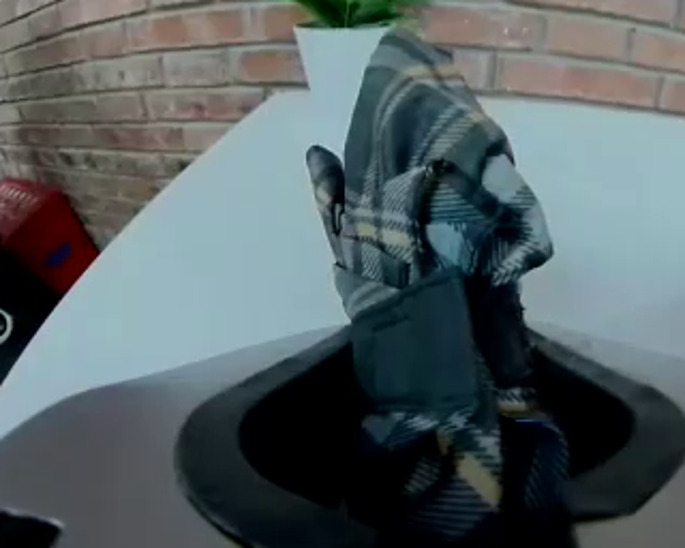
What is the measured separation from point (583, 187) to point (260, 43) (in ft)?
1.445

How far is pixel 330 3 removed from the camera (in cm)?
23.5

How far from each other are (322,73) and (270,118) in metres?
0.088

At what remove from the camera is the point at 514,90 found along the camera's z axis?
33.1 centimetres

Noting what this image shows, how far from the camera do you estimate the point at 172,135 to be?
55.5 centimetres

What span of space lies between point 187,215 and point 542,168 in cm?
30.5

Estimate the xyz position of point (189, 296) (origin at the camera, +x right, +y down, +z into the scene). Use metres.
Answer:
(-0.093, 0.016, 0.205)

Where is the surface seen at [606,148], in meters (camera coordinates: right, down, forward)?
(0.272, -0.116, 0.244)

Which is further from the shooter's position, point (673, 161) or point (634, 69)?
point (634, 69)

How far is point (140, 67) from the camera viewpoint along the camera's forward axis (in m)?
0.457

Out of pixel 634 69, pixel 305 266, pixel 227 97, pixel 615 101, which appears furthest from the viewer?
pixel 227 97

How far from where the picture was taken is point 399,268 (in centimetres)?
9.5

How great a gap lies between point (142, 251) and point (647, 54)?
594 mm

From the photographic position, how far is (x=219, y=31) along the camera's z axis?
377mm

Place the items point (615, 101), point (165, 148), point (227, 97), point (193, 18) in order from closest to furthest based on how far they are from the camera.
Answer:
point (615, 101)
point (193, 18)
point (227, 97)
point (165, 148)

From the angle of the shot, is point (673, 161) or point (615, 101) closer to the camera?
point (673, 161)

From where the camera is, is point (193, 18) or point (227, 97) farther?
point (227, 97)

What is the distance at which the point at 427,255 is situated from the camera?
9.0 cm

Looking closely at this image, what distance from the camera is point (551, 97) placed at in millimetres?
321

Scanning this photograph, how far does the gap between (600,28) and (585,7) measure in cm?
3.6

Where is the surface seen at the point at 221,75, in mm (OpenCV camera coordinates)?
(-199, -281, 432)

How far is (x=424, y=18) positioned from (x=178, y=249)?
0.358 m

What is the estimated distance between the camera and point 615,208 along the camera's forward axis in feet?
0.635
